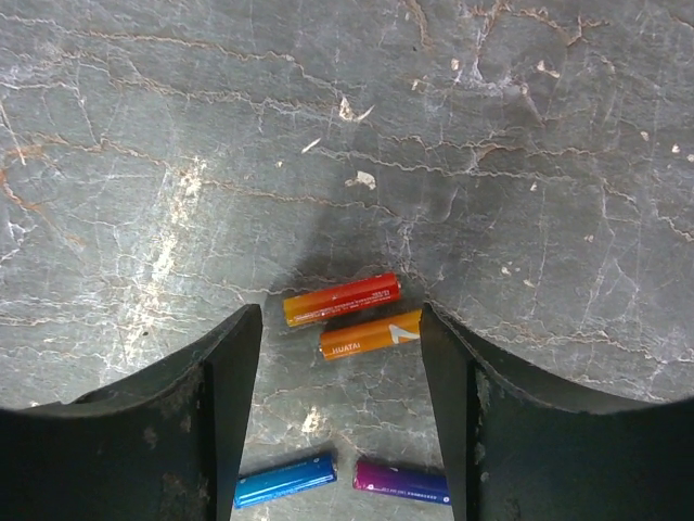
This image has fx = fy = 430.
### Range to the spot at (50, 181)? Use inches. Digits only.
6.0

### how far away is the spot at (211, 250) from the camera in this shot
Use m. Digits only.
0.158

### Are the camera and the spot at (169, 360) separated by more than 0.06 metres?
Yes

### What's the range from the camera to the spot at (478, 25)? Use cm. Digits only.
14.8

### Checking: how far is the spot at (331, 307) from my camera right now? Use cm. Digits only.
15.3

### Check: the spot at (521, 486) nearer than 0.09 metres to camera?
Yes

